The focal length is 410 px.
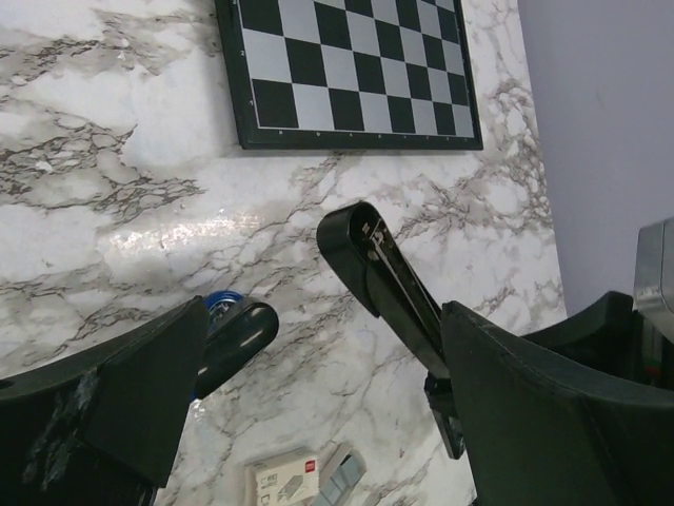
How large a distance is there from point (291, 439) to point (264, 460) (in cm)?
2.5

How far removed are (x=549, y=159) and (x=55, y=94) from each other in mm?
669

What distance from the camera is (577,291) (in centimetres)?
67.5

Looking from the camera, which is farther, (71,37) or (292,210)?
(292,210)

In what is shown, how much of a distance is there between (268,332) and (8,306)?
13.6 cm

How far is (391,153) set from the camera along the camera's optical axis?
41.3cm

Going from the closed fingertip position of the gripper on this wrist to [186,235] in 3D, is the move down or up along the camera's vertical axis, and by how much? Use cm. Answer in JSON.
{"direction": "up", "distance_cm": 3.4}

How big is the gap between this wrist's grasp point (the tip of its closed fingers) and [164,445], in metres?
0.064

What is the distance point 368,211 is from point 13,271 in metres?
0.190

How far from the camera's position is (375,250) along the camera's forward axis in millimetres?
189

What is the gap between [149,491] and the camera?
4.12 inches

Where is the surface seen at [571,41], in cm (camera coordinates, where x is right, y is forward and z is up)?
(35.1, 61.9, 32.8)

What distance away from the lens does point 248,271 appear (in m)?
0.304

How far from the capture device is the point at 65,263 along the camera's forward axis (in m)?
0.231

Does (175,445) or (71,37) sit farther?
(71,37)

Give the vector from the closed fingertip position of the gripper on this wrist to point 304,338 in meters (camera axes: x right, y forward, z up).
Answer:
(-0.022, 0.183, -0.046)

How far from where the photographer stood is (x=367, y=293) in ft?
0.668

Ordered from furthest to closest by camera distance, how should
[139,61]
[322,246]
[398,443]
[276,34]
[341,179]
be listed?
[398,443] > [341,179] > [276,34] > [139,61] > [322,246]

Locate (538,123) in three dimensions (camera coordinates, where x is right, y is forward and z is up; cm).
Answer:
(32.5, 66.9, 21.9)

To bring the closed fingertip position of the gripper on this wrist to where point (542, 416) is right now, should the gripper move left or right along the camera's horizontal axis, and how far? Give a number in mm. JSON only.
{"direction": "right", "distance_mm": 43}

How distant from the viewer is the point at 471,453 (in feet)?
0.377

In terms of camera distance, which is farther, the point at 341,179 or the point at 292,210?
the point at 341,179

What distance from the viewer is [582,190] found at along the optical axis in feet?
2.109

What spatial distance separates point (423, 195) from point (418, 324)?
9.98 inches

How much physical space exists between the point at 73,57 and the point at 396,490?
42.4cm

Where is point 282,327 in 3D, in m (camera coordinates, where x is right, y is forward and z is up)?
(-0.044, 0.320, -0.054)

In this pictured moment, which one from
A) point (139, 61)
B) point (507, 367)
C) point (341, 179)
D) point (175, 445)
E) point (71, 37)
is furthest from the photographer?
point (341, 179)
